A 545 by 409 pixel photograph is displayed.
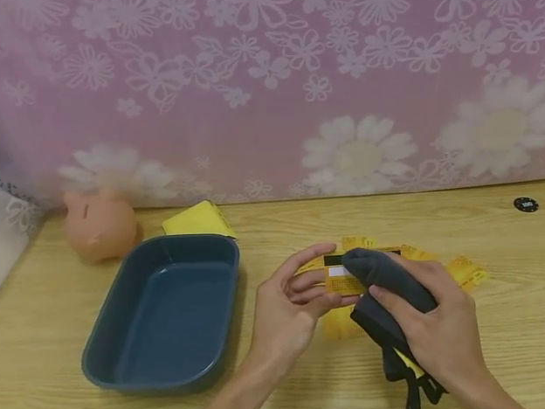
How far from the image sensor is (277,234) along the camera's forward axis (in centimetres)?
69.2

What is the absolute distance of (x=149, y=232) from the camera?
747mm

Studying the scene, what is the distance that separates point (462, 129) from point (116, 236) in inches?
22.42

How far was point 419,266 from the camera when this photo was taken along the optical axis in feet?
1.27

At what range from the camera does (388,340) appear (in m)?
0.39

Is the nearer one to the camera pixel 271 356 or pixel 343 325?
pixel 271 356

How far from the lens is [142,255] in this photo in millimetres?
634

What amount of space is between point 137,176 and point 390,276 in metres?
0.48

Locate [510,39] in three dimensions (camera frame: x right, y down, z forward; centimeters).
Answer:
(31.3, -24.0, 53.3)

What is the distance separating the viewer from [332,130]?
2.102 feet

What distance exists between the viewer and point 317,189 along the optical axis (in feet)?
2.41

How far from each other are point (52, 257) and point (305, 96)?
515 millimetres

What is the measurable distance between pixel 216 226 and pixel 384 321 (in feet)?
1.30

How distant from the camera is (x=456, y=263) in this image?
1.948 ft

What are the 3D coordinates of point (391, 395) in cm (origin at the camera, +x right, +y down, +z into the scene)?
(13.8, 24.6, 46.7)

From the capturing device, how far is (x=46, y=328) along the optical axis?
61.1cm

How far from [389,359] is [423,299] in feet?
0.24

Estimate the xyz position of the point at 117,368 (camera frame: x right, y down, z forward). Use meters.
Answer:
(-0.195, 0.232, 0.547)

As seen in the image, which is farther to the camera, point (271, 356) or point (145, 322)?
point (145, 322)

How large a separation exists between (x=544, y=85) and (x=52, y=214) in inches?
33.42
